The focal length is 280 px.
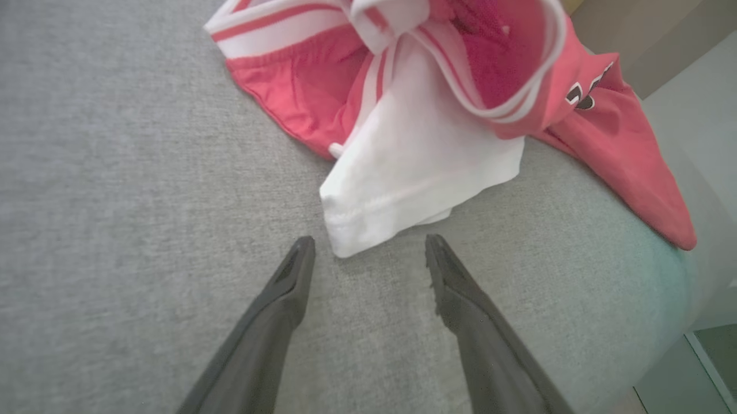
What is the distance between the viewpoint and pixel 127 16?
4.57 inches

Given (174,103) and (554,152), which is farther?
(554,152)

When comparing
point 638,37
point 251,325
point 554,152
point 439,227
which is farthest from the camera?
point 638,37

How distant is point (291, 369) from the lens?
8.9 cm

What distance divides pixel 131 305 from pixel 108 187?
0.128 ft

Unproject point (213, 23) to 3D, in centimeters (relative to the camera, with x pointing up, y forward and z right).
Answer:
(8.2, 11.3, -6.4)

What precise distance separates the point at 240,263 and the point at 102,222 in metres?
0.042

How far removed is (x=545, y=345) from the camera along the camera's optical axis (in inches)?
5.41

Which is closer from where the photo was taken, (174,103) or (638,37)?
(174,103)

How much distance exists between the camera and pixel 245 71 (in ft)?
0.388

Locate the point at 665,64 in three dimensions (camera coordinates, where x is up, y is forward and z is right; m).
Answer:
(0.351, 0.588, 0.667)

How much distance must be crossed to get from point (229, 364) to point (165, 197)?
64 millimetres

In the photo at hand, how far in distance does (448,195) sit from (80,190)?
0.130 metres

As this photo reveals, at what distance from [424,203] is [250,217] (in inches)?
2.65

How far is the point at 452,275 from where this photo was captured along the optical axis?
8.3 cm

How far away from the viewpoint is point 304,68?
132mm

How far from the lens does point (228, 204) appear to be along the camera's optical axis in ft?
0.326

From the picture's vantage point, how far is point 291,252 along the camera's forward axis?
0.307 ft

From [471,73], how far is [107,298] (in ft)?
0.447

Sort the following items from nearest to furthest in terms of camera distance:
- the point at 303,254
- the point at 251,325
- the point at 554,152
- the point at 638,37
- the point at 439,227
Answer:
the point at 251,325, the point at 303,254, the point at 439,227, the point at 554,152, the point at 638,37

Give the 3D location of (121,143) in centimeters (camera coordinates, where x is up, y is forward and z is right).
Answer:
(2.6, 9.3, -8.5)

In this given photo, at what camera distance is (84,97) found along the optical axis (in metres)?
0.095

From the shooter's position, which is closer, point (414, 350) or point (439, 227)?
point (414, 350)
